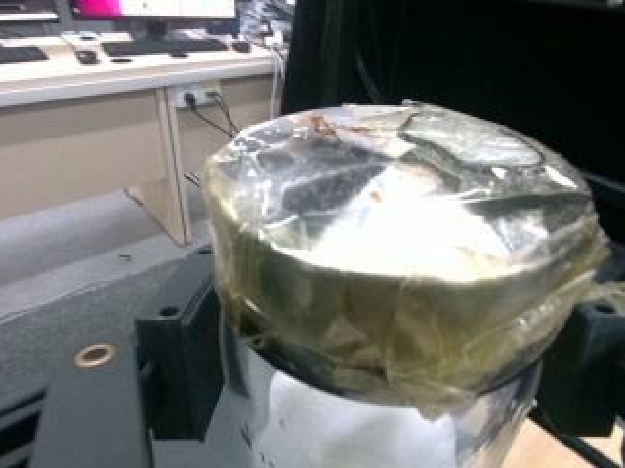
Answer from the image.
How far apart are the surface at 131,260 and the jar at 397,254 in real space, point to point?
approx 6.4 feet
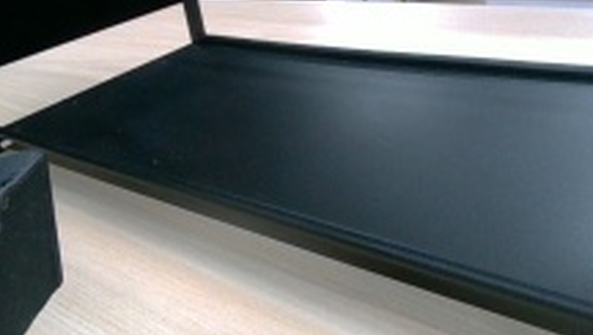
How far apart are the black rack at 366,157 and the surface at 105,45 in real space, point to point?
approx 1.4 feet
